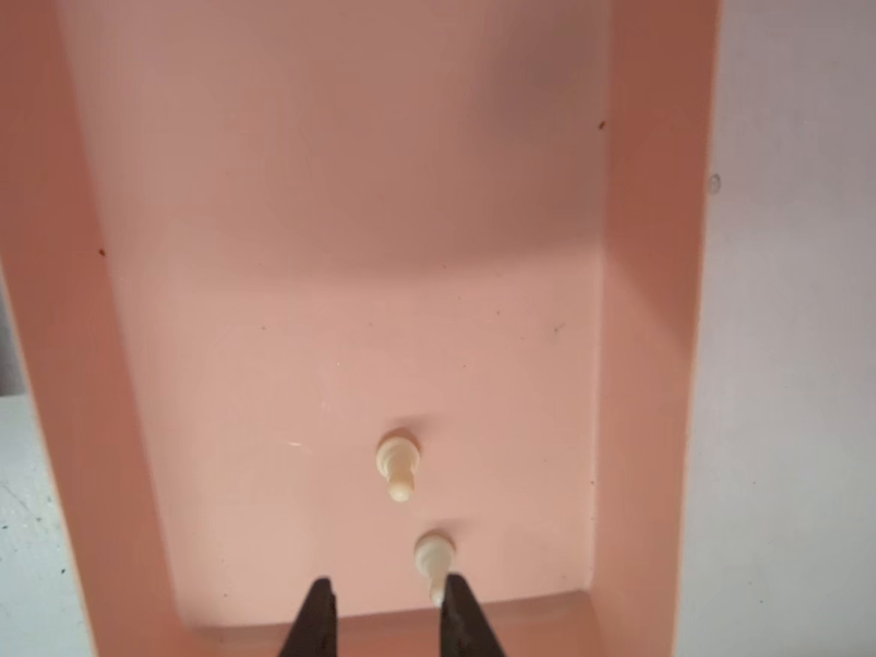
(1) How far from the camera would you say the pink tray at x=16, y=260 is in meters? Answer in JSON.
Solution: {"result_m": 0.134}
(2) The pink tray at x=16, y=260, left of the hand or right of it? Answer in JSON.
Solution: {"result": "left"}
